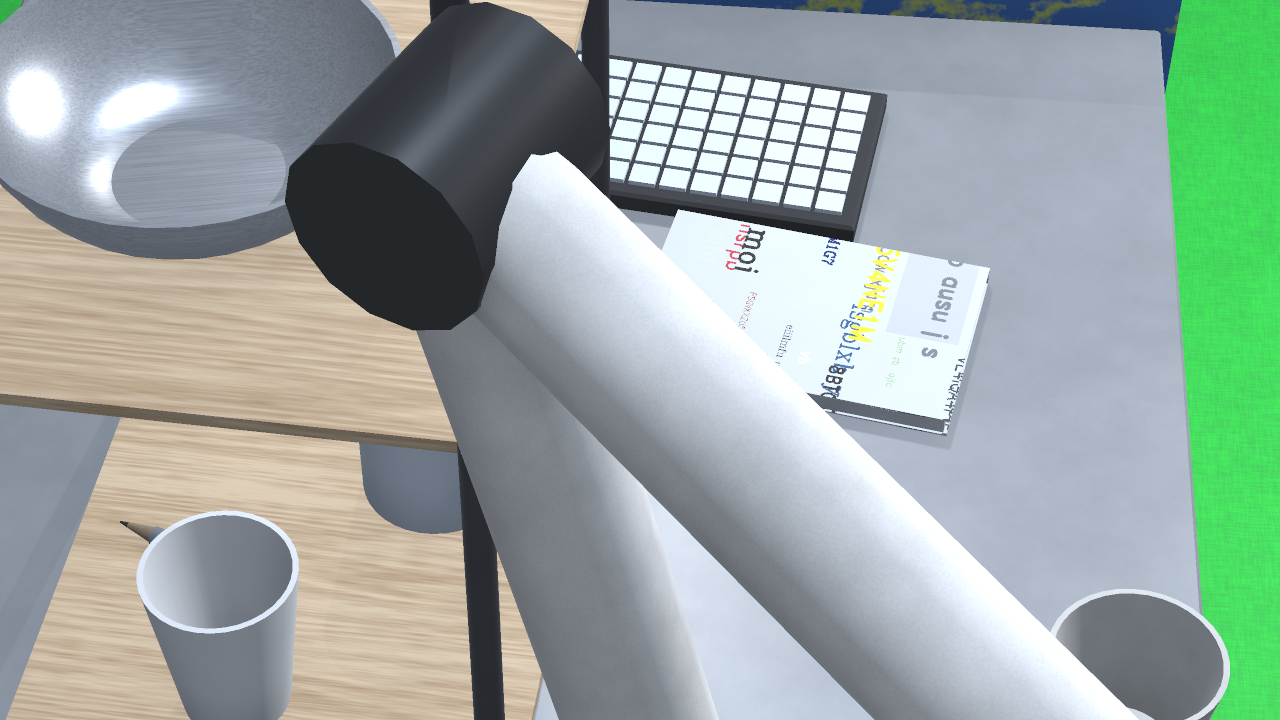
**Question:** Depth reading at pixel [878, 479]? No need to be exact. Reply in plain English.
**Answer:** About 0.9 metres.

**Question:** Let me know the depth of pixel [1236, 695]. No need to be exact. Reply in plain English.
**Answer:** Somewhere near 2.2 metres.

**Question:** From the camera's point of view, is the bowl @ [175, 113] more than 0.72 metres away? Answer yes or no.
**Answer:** yes

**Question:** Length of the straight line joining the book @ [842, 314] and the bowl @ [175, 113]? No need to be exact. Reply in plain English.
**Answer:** My estimate is 0.5 metres.

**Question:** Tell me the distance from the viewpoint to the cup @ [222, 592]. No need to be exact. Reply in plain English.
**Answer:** Roughly 1.4 metres.

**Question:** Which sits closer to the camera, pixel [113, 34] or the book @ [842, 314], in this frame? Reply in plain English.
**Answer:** Pixel [113, 34] sits closer.

